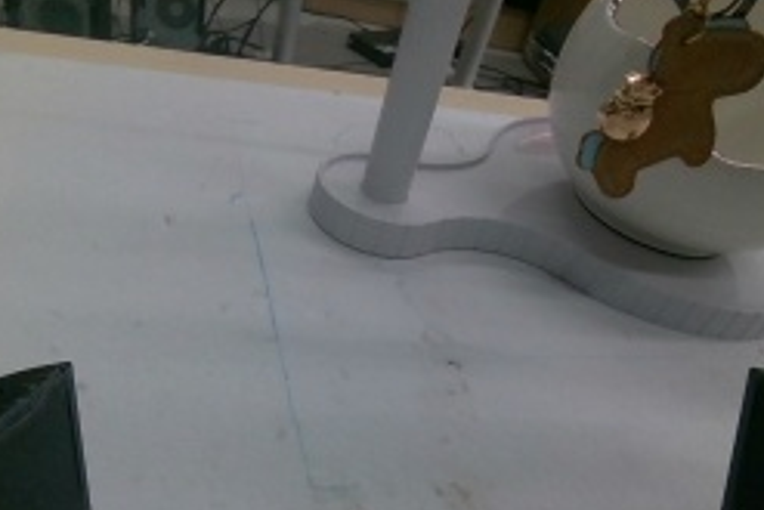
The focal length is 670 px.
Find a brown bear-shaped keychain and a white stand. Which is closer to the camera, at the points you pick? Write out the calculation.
Brown bear-shaped keychain: at (712, 54), depth ~ 21.7 cm
White stand: at (493, 205), depth ~ 29.2 cm
Depths: 21.7 < 29.2
Closer to the camera: brown bear-shaped keychain
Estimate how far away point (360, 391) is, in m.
0.217
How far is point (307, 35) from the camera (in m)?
2.230
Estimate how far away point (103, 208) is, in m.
0.256
